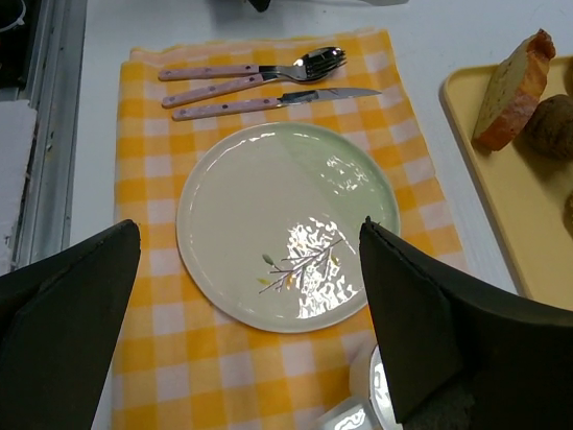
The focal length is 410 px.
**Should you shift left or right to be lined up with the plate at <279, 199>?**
Right for the plate at <279, 199>.

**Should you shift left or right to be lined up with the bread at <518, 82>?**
Right for the bread at <518, 82>.

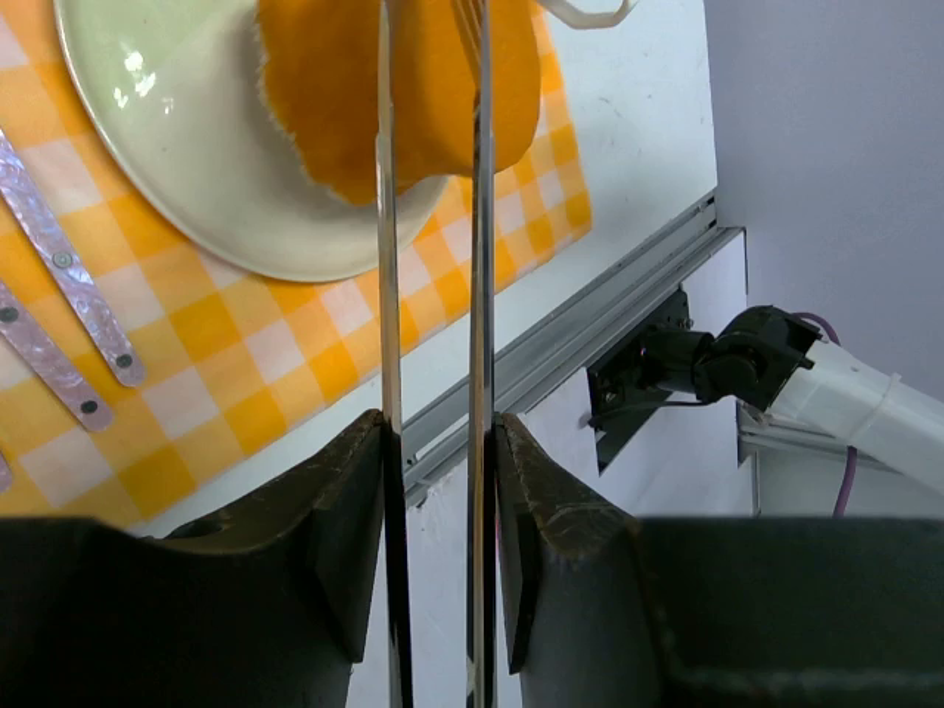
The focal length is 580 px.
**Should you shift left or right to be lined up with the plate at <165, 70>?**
Left for the plate at <165, 70>.

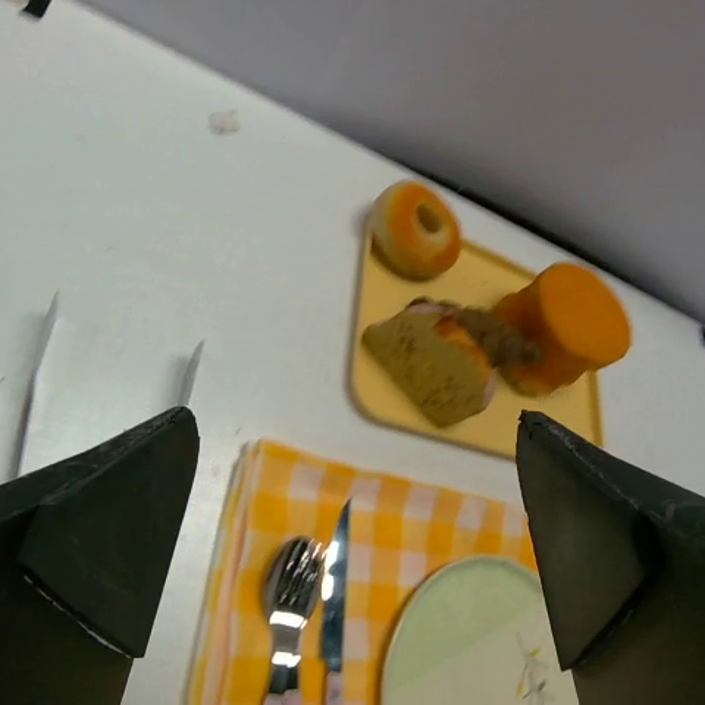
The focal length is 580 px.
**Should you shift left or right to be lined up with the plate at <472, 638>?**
Right for the plate at <472, 638>.

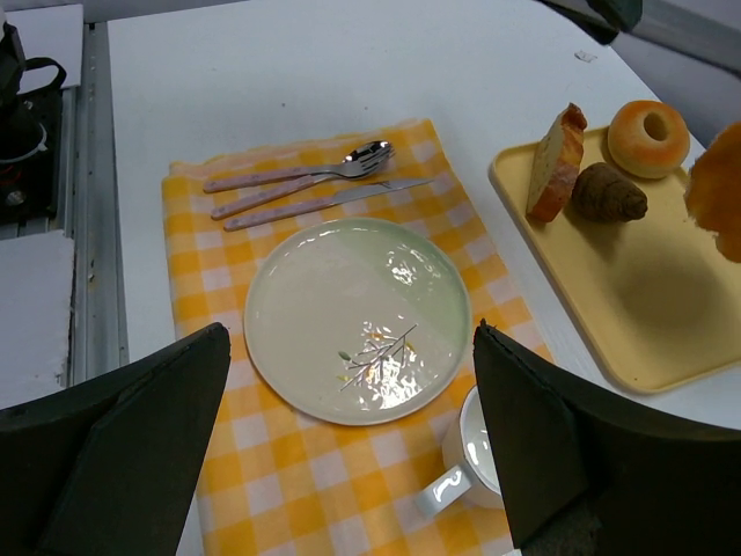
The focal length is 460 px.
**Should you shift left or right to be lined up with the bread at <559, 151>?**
Right for the bread at <559, 151>.

